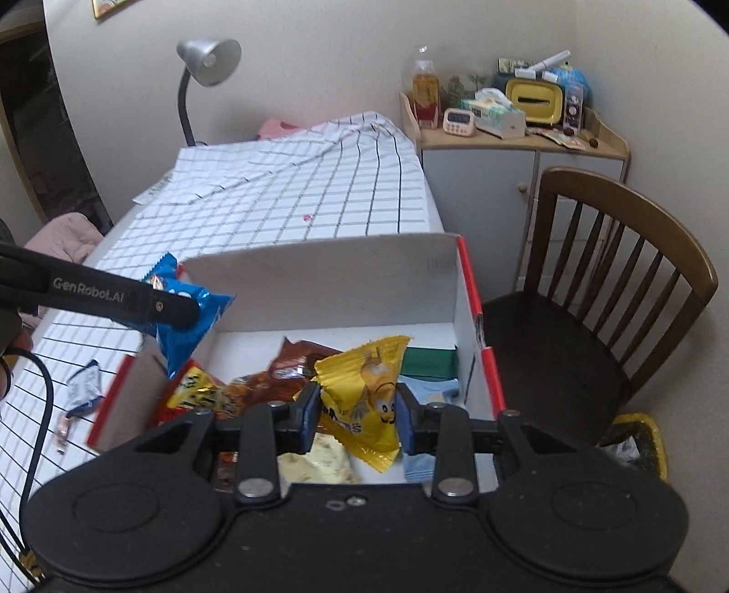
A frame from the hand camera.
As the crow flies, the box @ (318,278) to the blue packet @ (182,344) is 16 cm.
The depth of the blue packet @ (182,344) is 18 cm.
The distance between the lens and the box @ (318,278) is 32 cm.
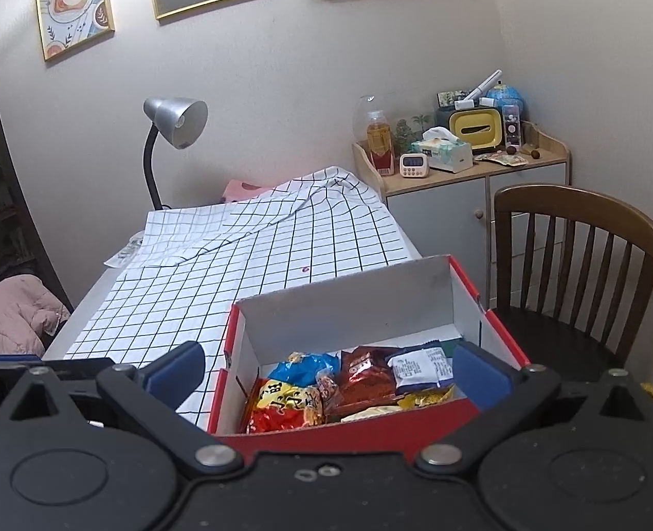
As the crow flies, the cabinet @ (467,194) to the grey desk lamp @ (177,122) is 77 cm.
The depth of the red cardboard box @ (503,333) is 32 cm.
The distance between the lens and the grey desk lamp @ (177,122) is 84 cm.
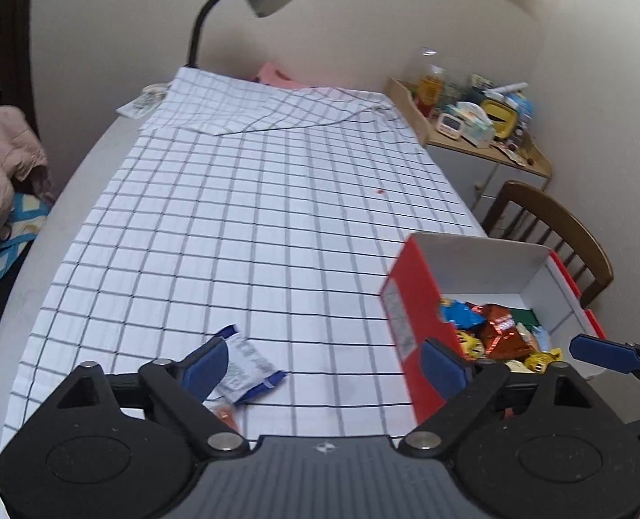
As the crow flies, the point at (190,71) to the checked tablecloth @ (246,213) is 54 cm.
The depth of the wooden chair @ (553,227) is 83 cm.
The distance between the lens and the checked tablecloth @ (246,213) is 50 cm.
